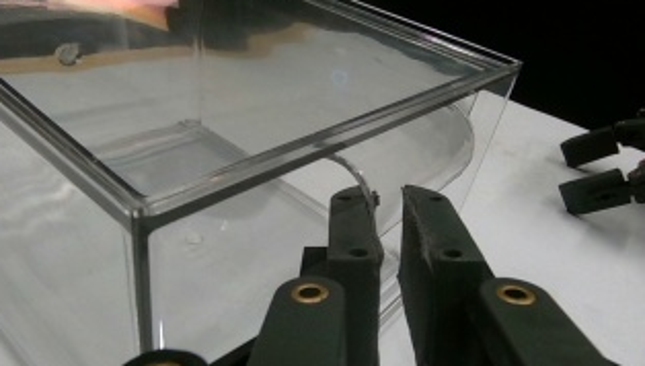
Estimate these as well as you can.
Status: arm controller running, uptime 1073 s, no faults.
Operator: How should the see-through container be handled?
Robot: Grip it gently and move it slowly, so the clear walls don't get scratched or cracked.
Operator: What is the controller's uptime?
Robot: 1073 s
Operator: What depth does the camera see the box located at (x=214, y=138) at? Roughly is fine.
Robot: 303 mm
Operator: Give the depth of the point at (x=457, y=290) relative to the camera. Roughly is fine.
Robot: 76 mm
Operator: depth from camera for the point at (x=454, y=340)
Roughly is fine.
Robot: 77 mm
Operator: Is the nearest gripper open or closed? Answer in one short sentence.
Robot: The gripper is slightly open.
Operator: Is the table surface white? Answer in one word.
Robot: Yes
